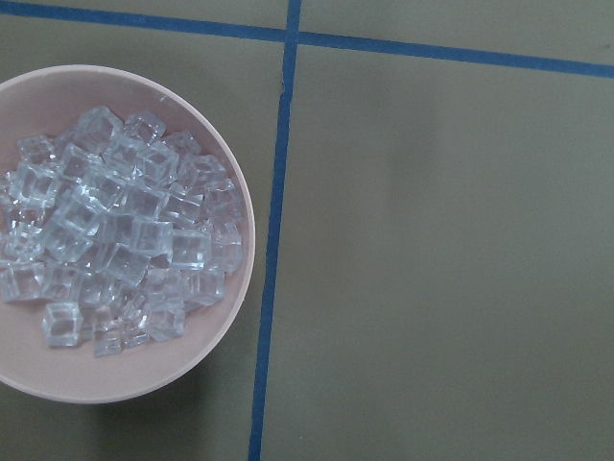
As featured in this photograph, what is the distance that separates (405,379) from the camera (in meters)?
0.38

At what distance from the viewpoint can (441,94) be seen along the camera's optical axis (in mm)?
366

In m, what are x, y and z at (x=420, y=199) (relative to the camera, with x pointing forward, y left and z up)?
(0.370, -0.094, 0.025)

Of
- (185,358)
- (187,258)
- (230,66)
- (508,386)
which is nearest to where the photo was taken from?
(185,358)

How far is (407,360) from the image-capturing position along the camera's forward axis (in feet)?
1.24

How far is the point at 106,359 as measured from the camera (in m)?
0.31

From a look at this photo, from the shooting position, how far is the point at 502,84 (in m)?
0.37

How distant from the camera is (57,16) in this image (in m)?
0.35

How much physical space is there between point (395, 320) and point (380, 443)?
108 millimetres

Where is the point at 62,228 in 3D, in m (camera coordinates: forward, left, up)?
(0.303, 0.168, 0.001)

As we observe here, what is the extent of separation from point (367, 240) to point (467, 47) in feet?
0.58

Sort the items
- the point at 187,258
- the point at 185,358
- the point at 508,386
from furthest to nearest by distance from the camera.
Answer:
the point at 508,386 > the point at 187,258 > the point at 185,358

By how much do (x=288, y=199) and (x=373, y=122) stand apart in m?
0.09

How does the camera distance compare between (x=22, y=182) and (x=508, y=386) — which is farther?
(x=508, y=386)

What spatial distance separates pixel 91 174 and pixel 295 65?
177 mm

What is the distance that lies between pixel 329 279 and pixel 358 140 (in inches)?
4.60

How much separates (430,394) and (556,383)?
0.11 metres

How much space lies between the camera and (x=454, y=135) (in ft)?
1.21

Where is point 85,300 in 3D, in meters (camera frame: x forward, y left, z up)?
(0.316, 0.158, -0.051)

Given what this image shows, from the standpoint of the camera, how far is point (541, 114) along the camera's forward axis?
0.37 metres

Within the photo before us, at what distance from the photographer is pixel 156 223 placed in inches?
11.96

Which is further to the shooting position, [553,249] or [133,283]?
[553,249]
